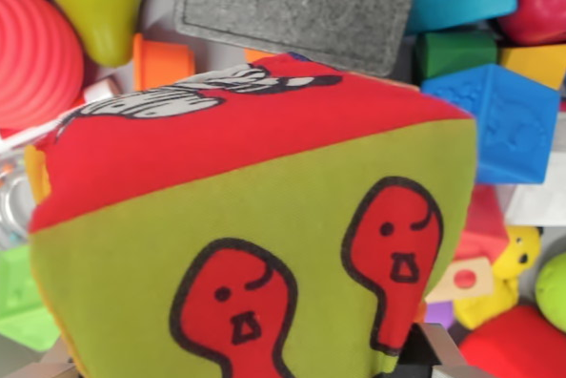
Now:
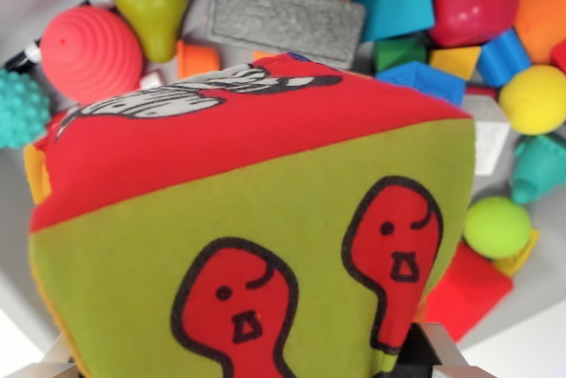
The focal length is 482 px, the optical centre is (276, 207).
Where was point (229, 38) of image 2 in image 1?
[207, 30]
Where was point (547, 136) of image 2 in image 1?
out of view
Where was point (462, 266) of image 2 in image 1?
[541, 352]
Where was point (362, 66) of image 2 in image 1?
[402, 70]
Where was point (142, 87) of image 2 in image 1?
[88, 101]
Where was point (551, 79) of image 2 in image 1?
out of view
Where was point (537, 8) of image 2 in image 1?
out of view
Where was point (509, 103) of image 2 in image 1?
out of view
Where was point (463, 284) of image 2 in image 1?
out of view
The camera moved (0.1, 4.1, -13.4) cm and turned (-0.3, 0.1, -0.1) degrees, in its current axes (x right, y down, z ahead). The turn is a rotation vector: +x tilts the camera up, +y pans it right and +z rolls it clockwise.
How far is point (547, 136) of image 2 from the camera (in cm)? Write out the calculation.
Match in image 1: out of view, so can't triangulate
Depth ~ 45.1 cm
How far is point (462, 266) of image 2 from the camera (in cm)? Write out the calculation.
Match in image 1: (541, 352)
Lens distortion: small
Without the rotation = (541, 352) rotated by (0.3, -0.1, 0.1) degrees = (539, 350)
Parallax in y = 350 - 266 = 84 px
Pixels from centre = 350 - 207 = 143 px
Depth = (focal length * move down - pixels from centre * move ahead) / parallax = (482 * 4.1 - 143 * (-13.4)) / 84 = (1976.2 - (-1916.2)) / 84 = 3892.4 / 84 = 46.3 cm
